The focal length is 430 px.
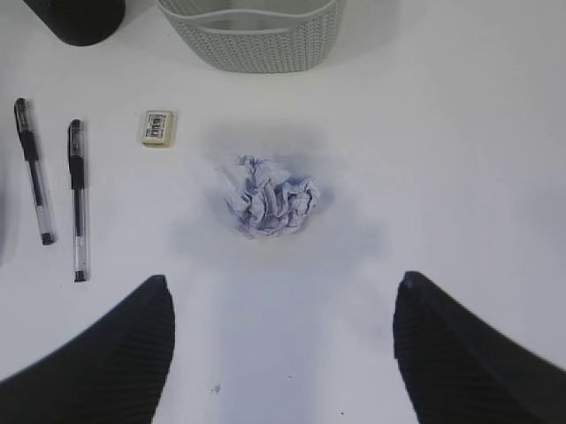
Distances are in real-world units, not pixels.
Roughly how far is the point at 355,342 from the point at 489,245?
0.127m

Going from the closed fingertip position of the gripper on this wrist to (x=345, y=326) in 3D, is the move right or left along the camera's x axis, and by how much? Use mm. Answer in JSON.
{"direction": "right", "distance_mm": 47}

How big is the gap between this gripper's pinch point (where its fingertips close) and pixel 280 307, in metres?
0.228

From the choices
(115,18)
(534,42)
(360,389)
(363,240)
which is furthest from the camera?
(115,18)

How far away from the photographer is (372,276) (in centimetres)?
33.9

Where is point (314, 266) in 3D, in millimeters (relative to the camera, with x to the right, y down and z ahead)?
(24, 57, 347)

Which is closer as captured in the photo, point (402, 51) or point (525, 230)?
point (525, 230)

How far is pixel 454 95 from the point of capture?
1.233ft

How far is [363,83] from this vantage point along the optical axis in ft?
1.278

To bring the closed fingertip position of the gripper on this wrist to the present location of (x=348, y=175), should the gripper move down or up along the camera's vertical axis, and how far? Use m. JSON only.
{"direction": "up", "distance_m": 0.042}

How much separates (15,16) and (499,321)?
1.774 feet

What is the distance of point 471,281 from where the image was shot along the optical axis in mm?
329

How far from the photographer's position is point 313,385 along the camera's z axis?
32.1cm

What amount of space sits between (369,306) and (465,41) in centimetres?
24.9

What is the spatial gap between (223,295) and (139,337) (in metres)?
0.260

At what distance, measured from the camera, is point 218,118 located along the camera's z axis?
15.60 inches

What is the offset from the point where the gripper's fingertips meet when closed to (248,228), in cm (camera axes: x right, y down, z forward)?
(-2.7, 0.1, 22.0)

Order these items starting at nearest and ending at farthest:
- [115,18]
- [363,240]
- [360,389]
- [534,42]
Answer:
[360,389] < [363,240] < [534,42] < [115,18]

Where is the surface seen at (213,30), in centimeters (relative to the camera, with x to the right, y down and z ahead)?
(-5.3, -12.3, 32.6)

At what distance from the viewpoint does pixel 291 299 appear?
341 mm

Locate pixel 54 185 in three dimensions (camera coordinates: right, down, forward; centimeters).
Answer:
(-20.8, -0.9, 39.6)

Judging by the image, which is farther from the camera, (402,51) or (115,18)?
(115,18)

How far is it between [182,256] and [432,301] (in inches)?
11.47

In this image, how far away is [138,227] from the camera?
374mm

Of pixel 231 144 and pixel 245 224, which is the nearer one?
pixel 245 224

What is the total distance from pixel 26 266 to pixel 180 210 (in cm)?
14.0

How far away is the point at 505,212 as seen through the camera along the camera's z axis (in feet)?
1.120
